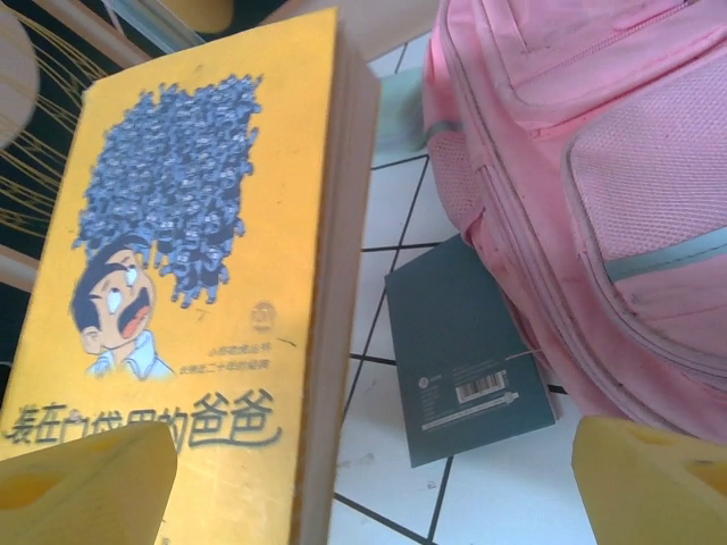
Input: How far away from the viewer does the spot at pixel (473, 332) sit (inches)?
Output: Estimated at 11.1in.
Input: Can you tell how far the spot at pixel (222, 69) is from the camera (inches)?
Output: Around 6.6in.
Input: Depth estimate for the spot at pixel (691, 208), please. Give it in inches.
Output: 6.5in or so.
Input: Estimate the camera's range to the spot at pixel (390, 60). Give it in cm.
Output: The depth is 56.3cm.
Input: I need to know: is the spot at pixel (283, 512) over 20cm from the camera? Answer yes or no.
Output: no
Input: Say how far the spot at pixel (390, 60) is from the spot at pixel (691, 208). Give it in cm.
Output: Somewhere around 47.7cm.
